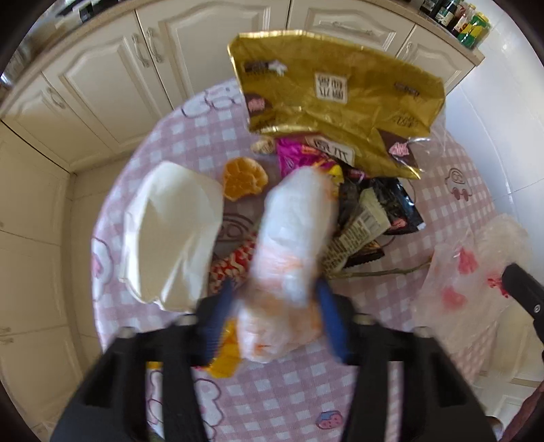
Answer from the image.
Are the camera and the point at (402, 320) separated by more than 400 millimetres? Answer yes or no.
No
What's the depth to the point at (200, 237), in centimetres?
I'd say 12.1 centimetres.
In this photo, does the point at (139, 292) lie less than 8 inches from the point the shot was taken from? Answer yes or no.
Yes
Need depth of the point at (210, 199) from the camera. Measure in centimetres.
About 12.1 centimetres from the camera.
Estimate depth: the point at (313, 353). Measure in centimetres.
14.7 centimetres, roughly.
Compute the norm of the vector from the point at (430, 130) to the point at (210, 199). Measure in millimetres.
It's about 137 millimetres.
